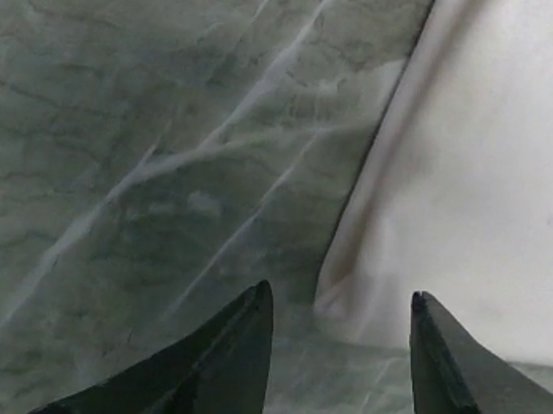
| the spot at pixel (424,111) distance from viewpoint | 15.7cm. |
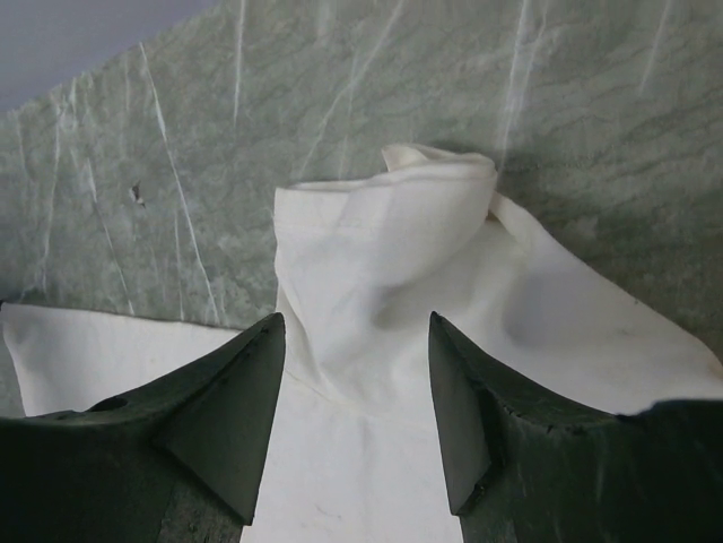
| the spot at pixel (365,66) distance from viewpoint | 19.3cm. |
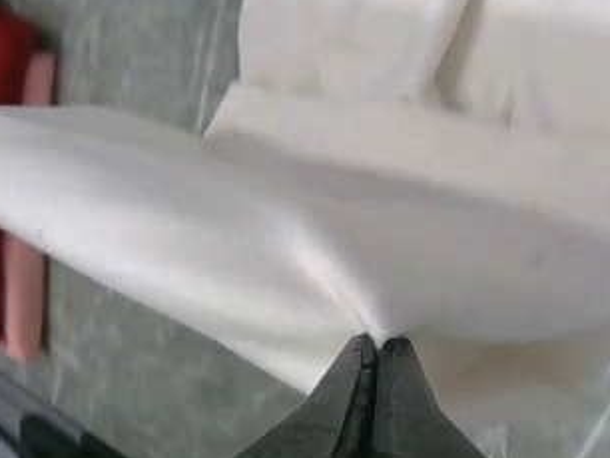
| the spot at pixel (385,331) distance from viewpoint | 14.6cm. |
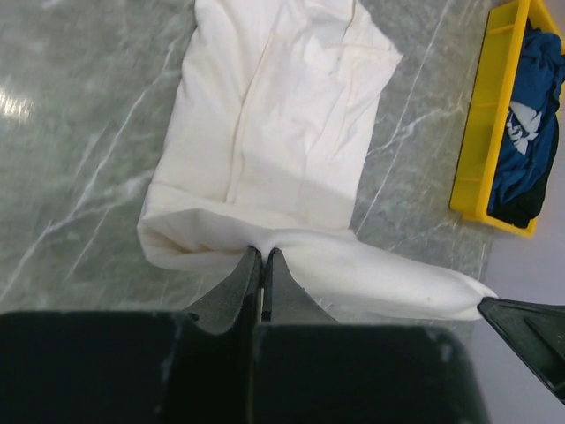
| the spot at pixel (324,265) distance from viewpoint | 20.0cm. |
